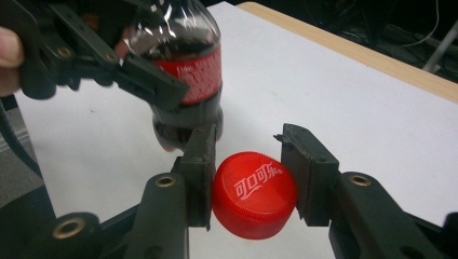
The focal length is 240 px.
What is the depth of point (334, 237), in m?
0.07
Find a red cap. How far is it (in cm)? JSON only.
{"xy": [253, 192], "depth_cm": 8.0}
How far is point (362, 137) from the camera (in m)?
0.30
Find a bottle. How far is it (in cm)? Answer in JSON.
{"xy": [175, 35], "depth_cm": 14.1}
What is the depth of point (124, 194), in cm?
25.7
